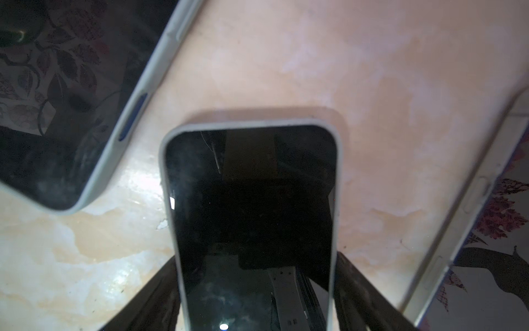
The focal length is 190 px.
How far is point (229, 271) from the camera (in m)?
0.085
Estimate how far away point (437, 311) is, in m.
0.098
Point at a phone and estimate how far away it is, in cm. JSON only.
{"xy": [248, 176], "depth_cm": 7.8}
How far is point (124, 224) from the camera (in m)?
0.090
